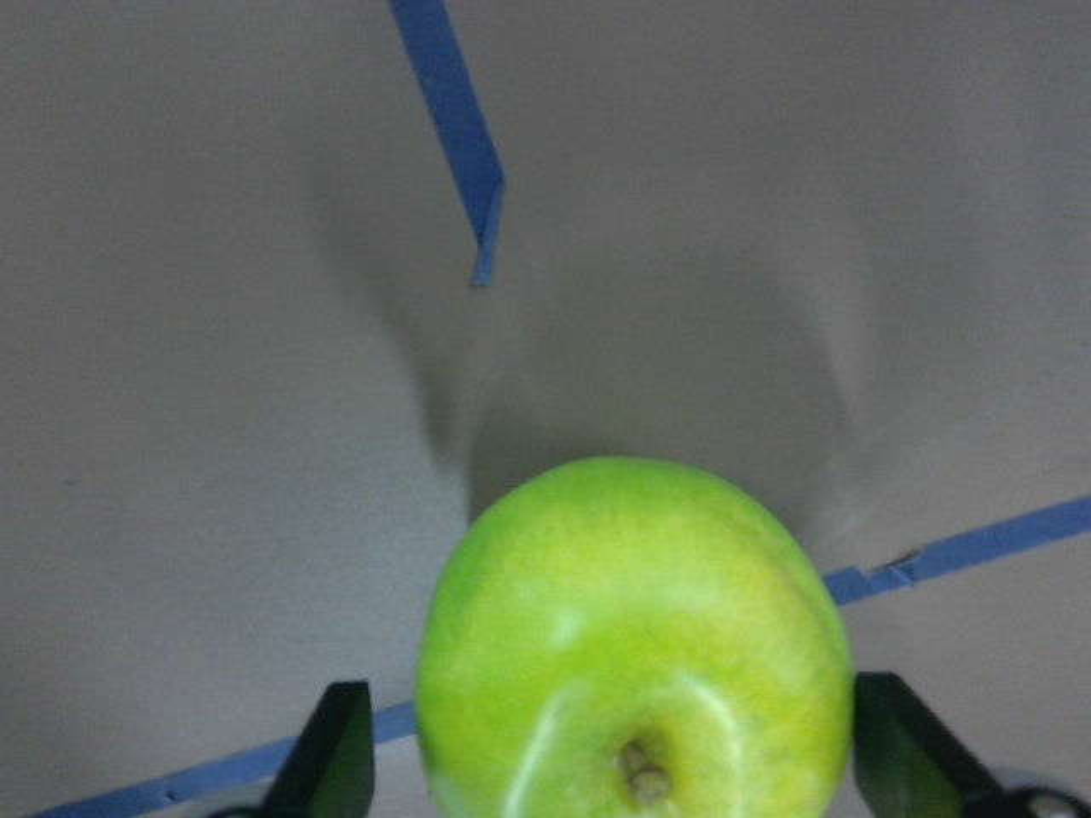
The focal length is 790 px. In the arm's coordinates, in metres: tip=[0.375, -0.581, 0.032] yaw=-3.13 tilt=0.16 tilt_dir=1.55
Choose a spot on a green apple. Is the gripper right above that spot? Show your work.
Green apple: pixel (634, 651)
Going straight down, the gripper lands at: (607, 696)
Error right in the image ≈ 0.003 m
Error up in the image ≈ 0.025 m
Image right, in the arm's axes = (cos(yaw), sin(yaw)) = (cos(-3.13), sin(-3.13)) = (-1.000, -0.012)
Image up, in the arm's axes = (-sin(yaw), cos(yaw)) = (0.012, -1.000)
Move = error right × image right + error up × image up = 0.003 × (-1.000, -0.012) + 0.025 × (0.012, -1.000) = (-0.003, -0.025) m
Goal = tip + move = (0.375, -0.581) + (-0.003, -0.025) = (0.372, -0.606) m
Distance to move = √((-0.003)² + (-0.025)²) = 0.025 m
Lined up (within 0.02 m)? 0.025 ≥ 0.02, so no
